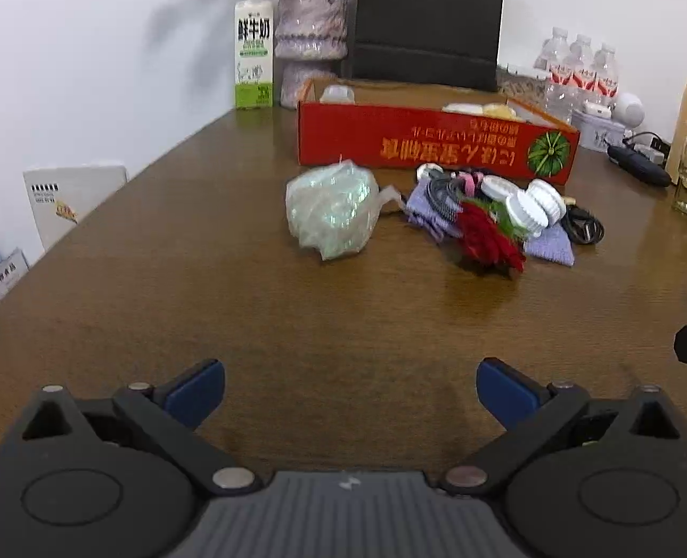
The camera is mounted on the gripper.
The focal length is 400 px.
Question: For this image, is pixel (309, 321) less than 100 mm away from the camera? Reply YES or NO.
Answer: NO

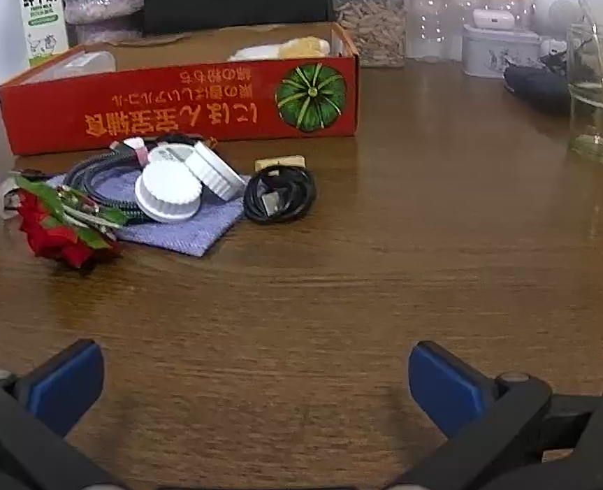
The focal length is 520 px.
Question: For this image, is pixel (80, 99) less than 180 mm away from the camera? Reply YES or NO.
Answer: NO

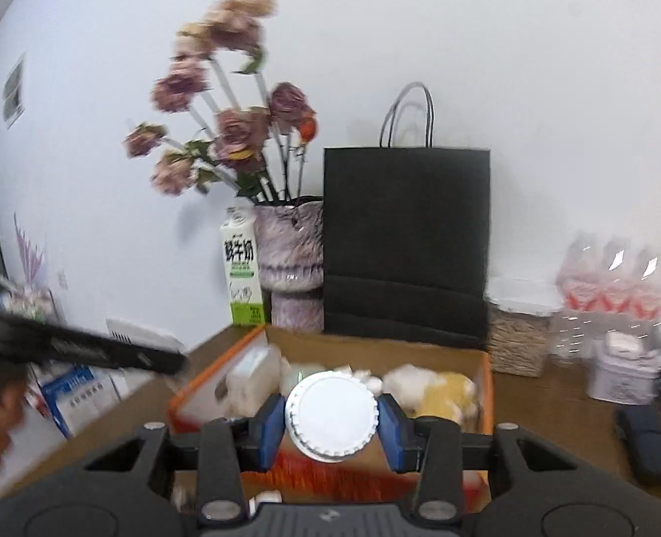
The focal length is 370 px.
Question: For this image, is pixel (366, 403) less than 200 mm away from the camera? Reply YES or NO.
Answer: YES

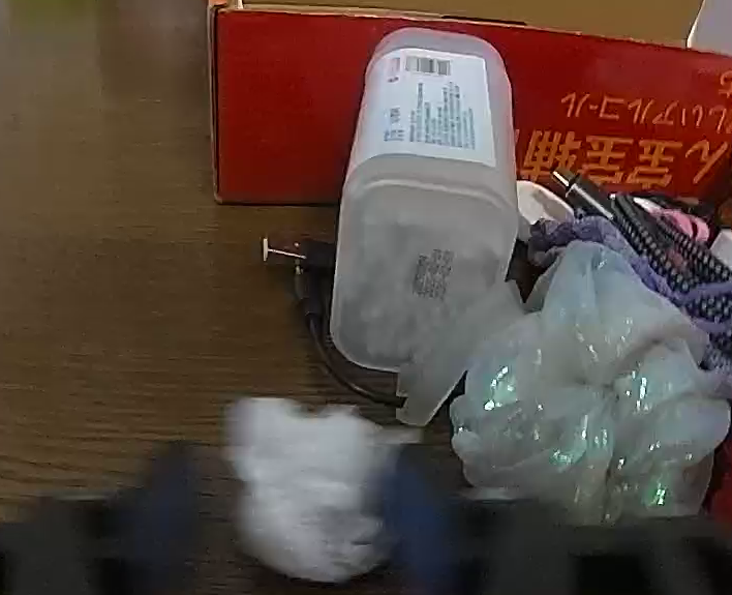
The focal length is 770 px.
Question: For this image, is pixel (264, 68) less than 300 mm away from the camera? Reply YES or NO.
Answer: YES

